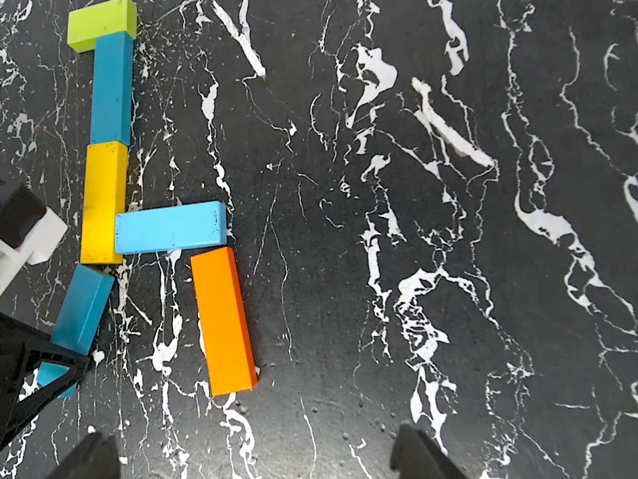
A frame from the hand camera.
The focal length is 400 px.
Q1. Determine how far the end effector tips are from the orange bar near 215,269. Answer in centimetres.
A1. 18.9 centimetres

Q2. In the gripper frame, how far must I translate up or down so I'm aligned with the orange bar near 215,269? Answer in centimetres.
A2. down 6.6 centimetres

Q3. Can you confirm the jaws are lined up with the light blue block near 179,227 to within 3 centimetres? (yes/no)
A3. no

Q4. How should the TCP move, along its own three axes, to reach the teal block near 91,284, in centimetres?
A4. left 13.0 centimetres / down 9.1 centimetres / forward 19.1 centimetres

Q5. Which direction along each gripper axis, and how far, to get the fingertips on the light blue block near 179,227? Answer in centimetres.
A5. left 6.0 centimetres / down 4.8 centimetres / forward 19.8 centimetres

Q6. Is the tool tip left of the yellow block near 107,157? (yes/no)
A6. no

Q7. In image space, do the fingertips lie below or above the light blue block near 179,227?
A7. below

